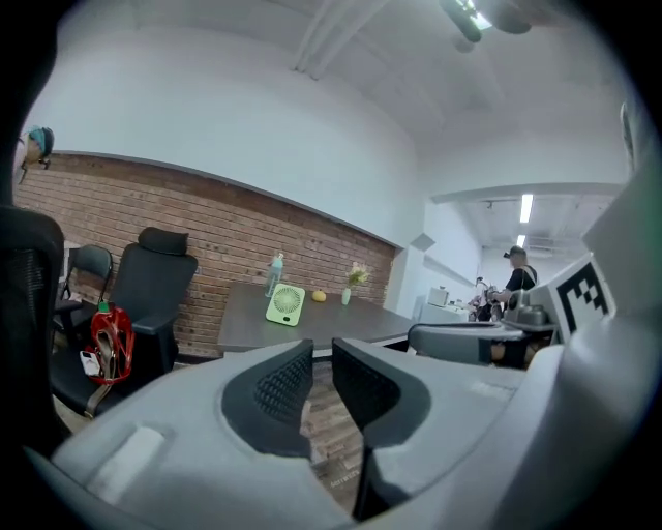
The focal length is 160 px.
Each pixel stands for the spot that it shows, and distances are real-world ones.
Between pixel (467, 244) and pixel (236, 217), what's the distance? Round it.
Answer:
495 cm
Between pixel (340, 386) and pixel (325, 153), what's the distance? Round it.
Answer:
146 cm
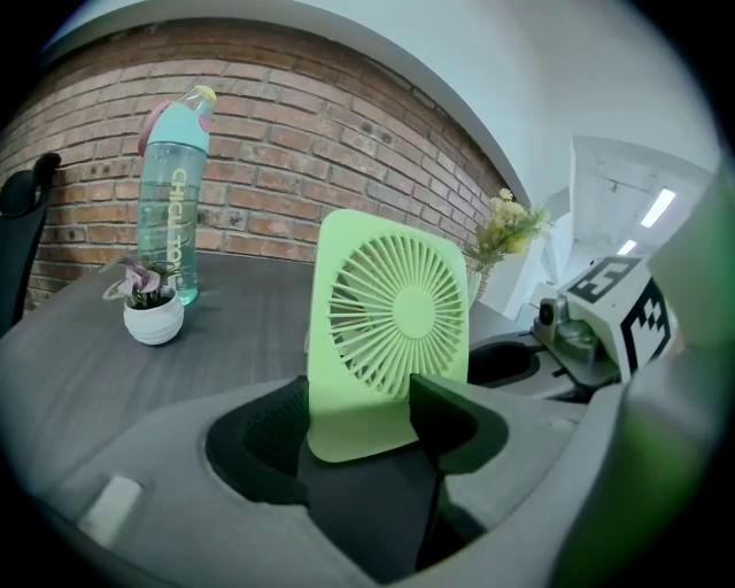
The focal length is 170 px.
Between pixel (318, 331) and pixel (520, 310), what's the distance? Round it.
Answer:
214 cm
Between pixel (493, 234) and pixel (289, 147), what's the distance? Round it.
Answer:
53 cm
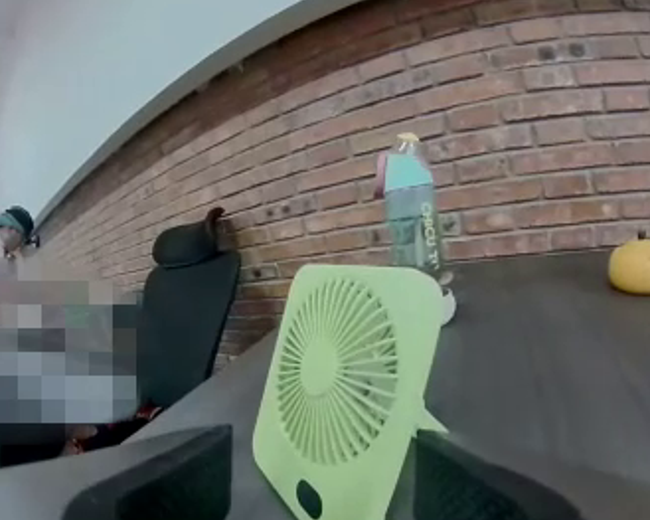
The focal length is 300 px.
Between pixel (309, 491) and pixel (406, 354), what's the distance? Round it.
Answer:
11 cm
Between pixel (162, 169) and pixel (376, 60), what's the distance? Round it.
Answer:
86 cm
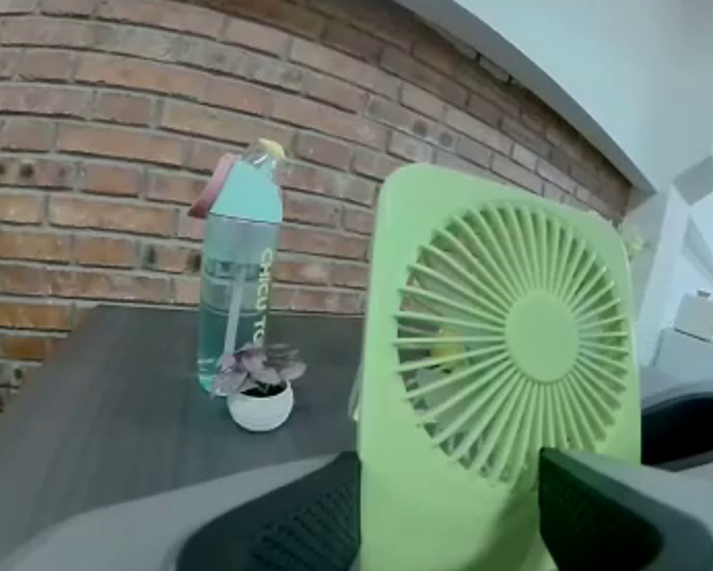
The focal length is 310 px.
Between pixel (365, 565) and pixel (619, 198), what's the distance? Round it.
Answer:
154 cm
Between pixel (371, 559) and pixel (534, 380), what's the distance? Round it.
Answer:
8 cm
